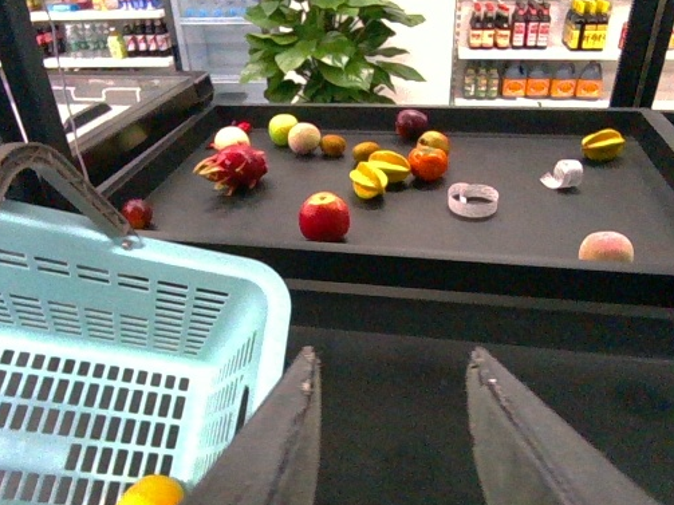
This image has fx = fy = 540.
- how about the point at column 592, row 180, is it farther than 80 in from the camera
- No
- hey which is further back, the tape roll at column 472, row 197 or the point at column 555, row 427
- The tape roll at column 472, row 197
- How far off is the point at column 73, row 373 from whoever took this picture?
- 20.3 in
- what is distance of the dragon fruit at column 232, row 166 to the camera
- 44.8 in
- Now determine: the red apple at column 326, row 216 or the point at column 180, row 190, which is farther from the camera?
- The point at column 180, row 190
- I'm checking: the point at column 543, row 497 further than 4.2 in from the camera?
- No
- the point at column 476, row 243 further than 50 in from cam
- No
